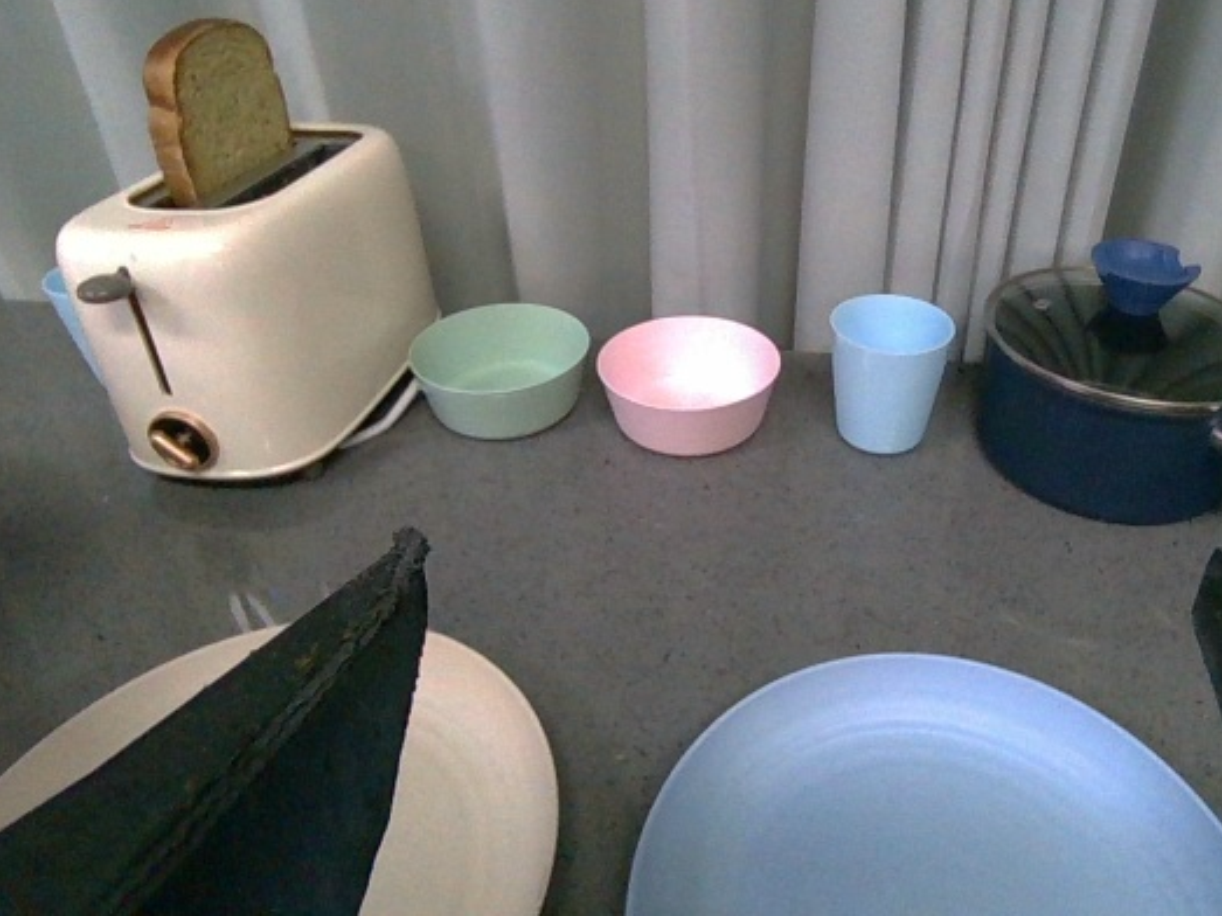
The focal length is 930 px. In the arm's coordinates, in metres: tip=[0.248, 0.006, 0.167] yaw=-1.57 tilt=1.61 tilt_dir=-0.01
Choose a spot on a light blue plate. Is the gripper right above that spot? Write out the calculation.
Light blue plate: pixel (938, 800)
Spot straight below the gripper: below the picture
Offset right in the picture ≈ 0.070 m
Offset up in the picture ≈ 0.171 m
Picture right, in the arm's axes = (cos(yaw), sin(yaw)) = (cos(-1.57), sin(-1.57)) = (0.001, -1.000)
Picture up, in the arm's axes = (-sin(yaw), cos(yaw)) = (1.000, 0.001)
Move = offset right * picture right + offset up * picture up = 0.070 * (0.001, -1.000) + 0.171 * (1.000, 0.001) = (0.171, -0.070) m
New position = tip + move = (0.248, 0.006) + (0.171, -0.070) = (0.419, -0.064) m
Length of the move = sqrt(0.171^2 + (-0.070)^2) = 0.185 m
Lined up (within 0.02 m)? 0.185 >= 0.02, so no
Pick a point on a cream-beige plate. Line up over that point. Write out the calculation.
Cream-beige plate: pixel (482, 776)
Spot straight below the gripper: below the picture
Offset right in the picture ≈ -0.111 m
Offset up in the picture ≈ 0.171 m
Picture right, in the arm's axes = (cos(yaw), sin(yaw)) = (cos(-1.57), sin(-1.57)) = (0.001, -1.000)
Picture up, in the arm's axes = (-sin(yaw), cos(yaw)) = (1.000, 0.001)
Move = offset right * picture right + offset up * picture up = -0.111 * (0.001, -1.000) + 0.171 * (1.000, 0.001) = (0.171, 0.111) m
New position = tip + move = (0.248, 0.006) + (0.171, 0.111) = (0.419, 0.117) m
Length of the move = sqrt(0.171^2 + 0.111^2) = 0.204 m
Lined up already (within 0.02 m)? 0.204 >= 0.02, so no
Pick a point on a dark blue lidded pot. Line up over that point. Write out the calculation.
Dark blue lidded pot: pixel (1125, 391)
Spot straight below the gripper: below the picture
Offset right in the picture ≈ 0.197 m
Offset up in the picture ≈ 0.349 m
Picture right, in the arm's axes = (cos(yaw), sin(yaw)) = (cos(-1.57), sin(-1.57)) = (0.001, -1.000)
Picture up, in the arm's axes = (-sin(yaw), cos(yaw)) = (1.000, 0.001)
Move = offset right * picture right + offset up * picture up = 0.197 * (0.001, -1.000) + 0.349 * (1.000, 0.001) = (0.349, -0.197) m
New position = tip + move = (0.248, 0.006) + (0.349, -0.197) = (0.597, -0.191) m
Length of the move = sqrt(0.349^2 + (-0.197)^2) = 0.401 m
Lined up already (within 0.02 m)? 0.401 >= 0.02, so no
